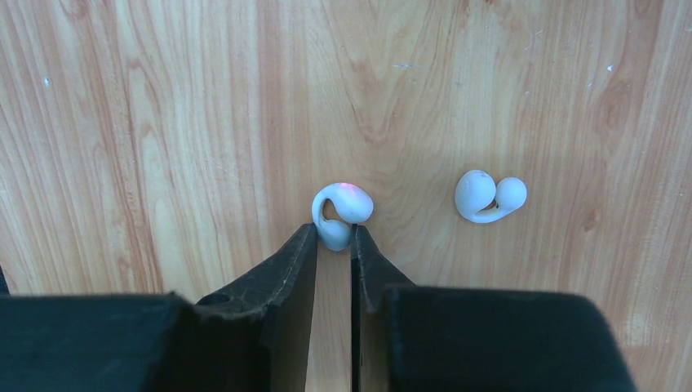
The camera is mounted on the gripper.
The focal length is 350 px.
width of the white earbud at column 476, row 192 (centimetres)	2.7
